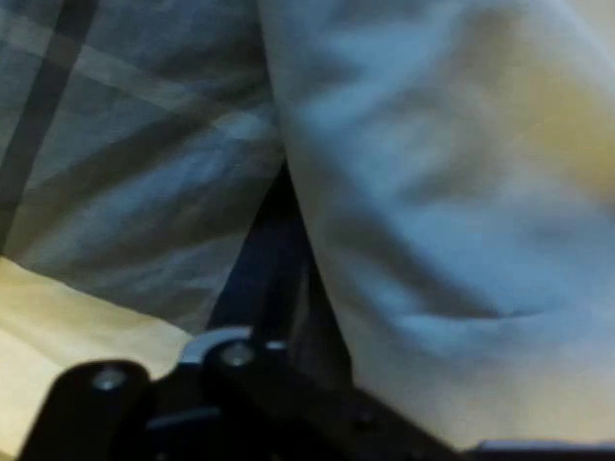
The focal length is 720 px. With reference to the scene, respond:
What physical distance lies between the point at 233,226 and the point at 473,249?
0.08m

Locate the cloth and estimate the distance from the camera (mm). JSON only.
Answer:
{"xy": [512, 151], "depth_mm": 197}

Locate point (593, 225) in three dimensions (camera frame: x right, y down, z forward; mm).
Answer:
(82, -1, 201)

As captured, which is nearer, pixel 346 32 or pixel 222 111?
pixel 346 32

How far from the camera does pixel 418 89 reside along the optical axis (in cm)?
19.6

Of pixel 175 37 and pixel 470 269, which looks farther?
pixel 175 37

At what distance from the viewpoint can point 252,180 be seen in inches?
9.42

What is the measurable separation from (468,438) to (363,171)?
8.4cm

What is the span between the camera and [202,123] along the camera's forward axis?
0.774 ft

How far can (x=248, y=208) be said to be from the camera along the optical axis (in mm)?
242

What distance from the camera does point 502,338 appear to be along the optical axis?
20.6 cm

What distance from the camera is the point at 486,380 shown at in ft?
0.68

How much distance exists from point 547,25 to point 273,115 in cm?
9.0

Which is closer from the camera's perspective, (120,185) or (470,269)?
(470,269)

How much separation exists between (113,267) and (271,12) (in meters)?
0.10

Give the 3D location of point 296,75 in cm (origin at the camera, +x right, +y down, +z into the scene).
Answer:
(-0.3, -4.5, 20.7)

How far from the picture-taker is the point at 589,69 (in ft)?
0.62

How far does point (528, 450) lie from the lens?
0.10 meters
